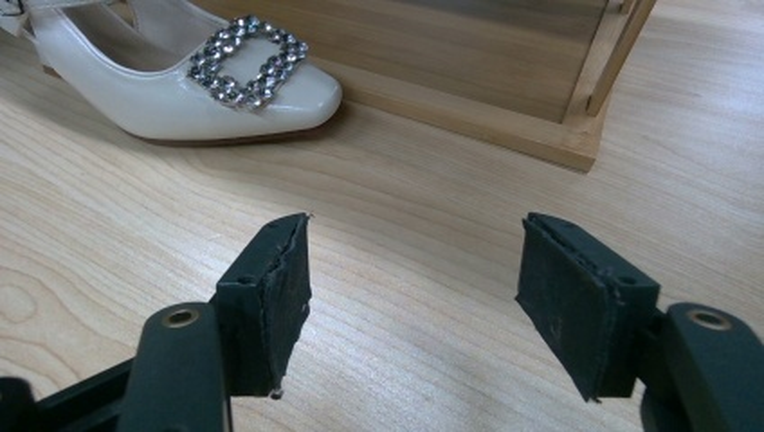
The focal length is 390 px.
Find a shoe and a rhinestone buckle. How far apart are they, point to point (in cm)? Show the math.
Shoe: pixel (150, 80), depth: about 18.0 cm
Rhinestone buckle: pixel (247, 96), depth: about 17.9 cm
Offset in the image plane: about 4.6 cm
Depth offset = 18.0 - 17.9 = 0.1 cm
Total distance = sqrt(offset in the image plane^2 + depth offset^2) = sqrt(4.6^2 + 0.1^2) = 4.6 cm
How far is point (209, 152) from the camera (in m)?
0.205
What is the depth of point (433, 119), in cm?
21.3
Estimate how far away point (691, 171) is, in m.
0.191
